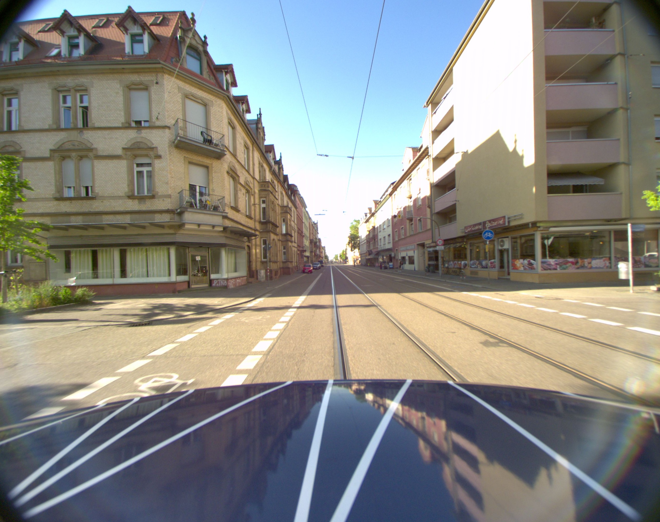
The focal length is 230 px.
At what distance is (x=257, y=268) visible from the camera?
20.4 metres

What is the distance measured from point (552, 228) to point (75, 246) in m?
25.6

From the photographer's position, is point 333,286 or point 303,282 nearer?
point 333,286

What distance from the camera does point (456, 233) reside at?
19.4 meters

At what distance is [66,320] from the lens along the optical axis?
754 cm

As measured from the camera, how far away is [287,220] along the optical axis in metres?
30.9

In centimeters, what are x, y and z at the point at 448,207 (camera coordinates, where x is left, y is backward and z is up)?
(-1058, -2089, 507)

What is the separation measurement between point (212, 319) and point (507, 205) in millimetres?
16327

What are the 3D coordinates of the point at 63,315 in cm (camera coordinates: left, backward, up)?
(973, -842, -187)

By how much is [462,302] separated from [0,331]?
14.4 m

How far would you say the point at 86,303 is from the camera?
9.81m

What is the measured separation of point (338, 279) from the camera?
21437 millimetres

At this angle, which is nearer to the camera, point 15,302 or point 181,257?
point 15,302

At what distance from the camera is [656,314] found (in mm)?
6510

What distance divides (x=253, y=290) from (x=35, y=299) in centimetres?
867

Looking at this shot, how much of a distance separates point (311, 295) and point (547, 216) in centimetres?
1259

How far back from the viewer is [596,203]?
464 inches

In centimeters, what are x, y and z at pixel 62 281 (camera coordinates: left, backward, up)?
(1517, -1307, -98)

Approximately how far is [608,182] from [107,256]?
27621mm

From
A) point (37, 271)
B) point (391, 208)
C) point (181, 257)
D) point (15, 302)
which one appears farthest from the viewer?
point (391, 208)

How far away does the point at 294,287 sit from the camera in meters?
15.9

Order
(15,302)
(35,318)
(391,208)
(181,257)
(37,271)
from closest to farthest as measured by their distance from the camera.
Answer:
(35,318)
(15,302)
(37,271)
(181,257)
(391,208)

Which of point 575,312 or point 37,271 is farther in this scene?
point 37,271
